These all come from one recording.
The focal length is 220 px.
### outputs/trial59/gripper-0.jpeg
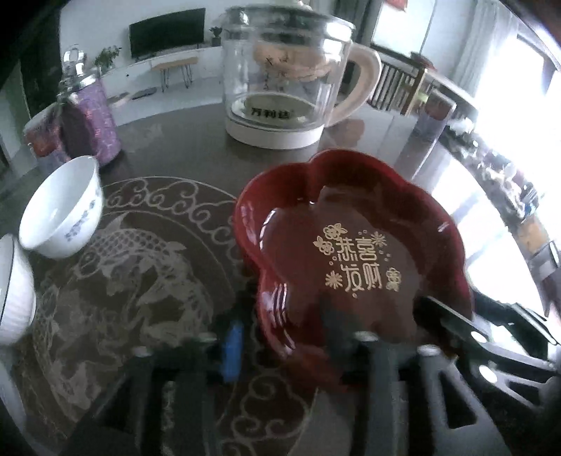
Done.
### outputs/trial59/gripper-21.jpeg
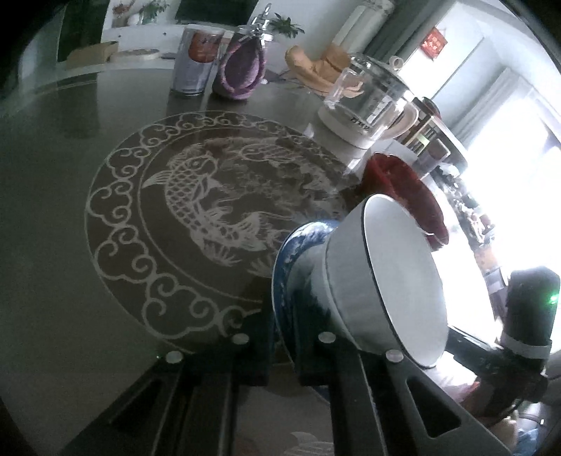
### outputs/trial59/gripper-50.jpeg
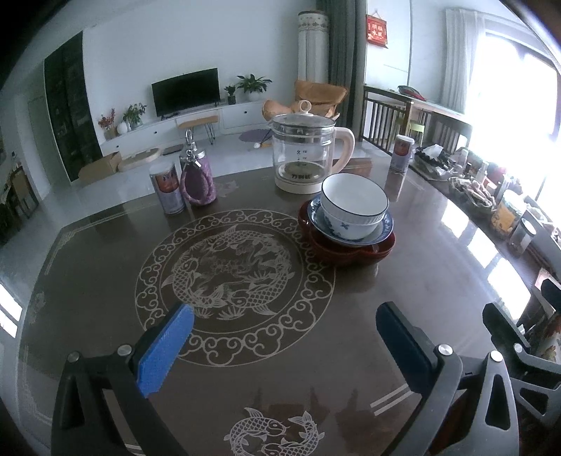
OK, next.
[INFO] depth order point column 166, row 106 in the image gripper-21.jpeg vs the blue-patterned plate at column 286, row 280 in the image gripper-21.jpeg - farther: point column 166, row 106 in the image gripper-21.jpeg
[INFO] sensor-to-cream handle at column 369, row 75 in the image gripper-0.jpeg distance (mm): 219
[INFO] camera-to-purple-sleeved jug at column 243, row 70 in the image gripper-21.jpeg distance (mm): 252
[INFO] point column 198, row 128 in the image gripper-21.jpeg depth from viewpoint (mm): 236
